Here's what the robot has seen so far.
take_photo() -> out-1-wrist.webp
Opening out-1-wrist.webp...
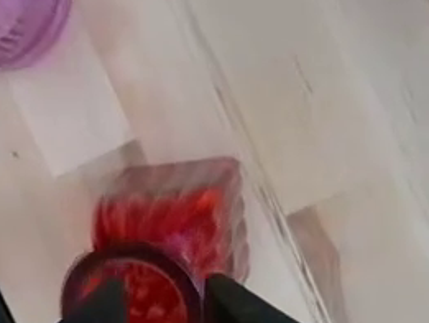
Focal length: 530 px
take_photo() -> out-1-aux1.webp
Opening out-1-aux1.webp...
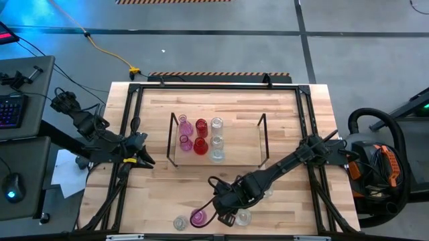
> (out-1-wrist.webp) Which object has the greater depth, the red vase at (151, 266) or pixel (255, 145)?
Pixel (255, 145) is further away.
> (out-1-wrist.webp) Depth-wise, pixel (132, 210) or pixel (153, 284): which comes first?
Pixel (153, 284), I think.
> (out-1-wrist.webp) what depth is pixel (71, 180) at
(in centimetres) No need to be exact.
I'd say 24 cm.
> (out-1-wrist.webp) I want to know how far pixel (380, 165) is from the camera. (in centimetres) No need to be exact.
Somewhere near 23 cm.
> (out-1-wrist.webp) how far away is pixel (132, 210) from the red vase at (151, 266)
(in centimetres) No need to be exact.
About 4 cm apart.
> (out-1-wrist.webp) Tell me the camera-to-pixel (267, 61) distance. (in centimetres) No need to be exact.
Around 23 cm.
